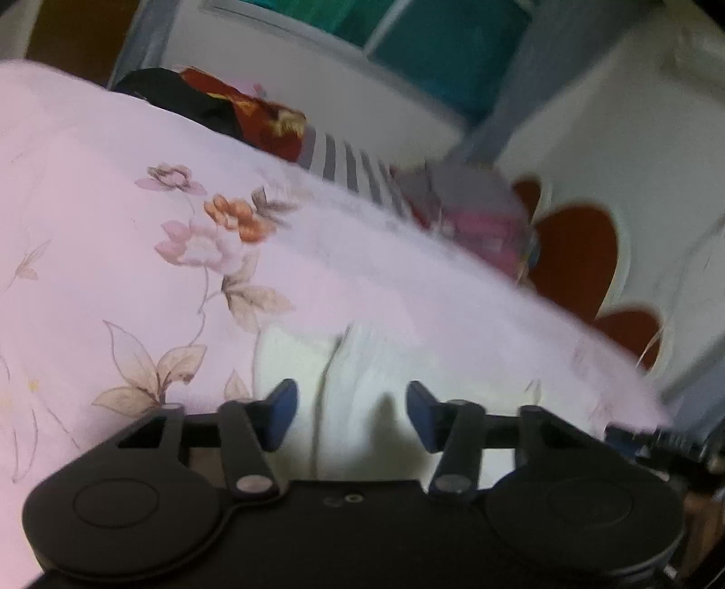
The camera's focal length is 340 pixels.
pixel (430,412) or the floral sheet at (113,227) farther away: the floral sheet at (113,227)
